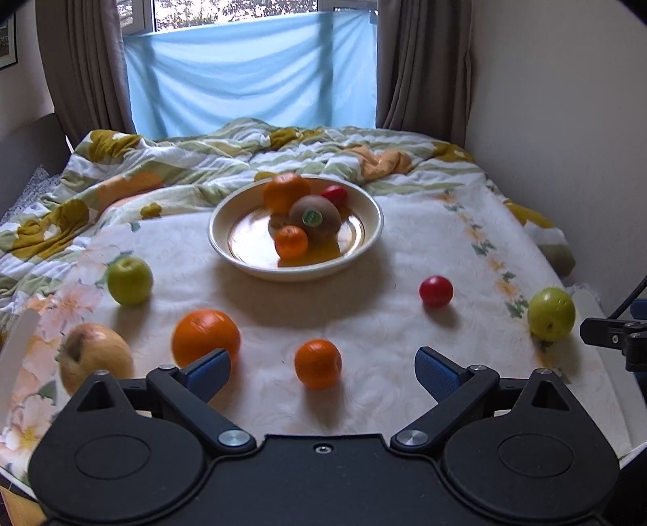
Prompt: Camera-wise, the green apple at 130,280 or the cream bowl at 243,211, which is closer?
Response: The green apple

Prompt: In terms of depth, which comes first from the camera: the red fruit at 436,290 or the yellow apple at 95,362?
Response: The yellow apple

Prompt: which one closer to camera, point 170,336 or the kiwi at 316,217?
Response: Point 170,336

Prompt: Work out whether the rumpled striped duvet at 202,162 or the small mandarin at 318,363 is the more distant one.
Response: The rumpled striped duvet

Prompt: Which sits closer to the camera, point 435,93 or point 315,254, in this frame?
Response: Point 315,254

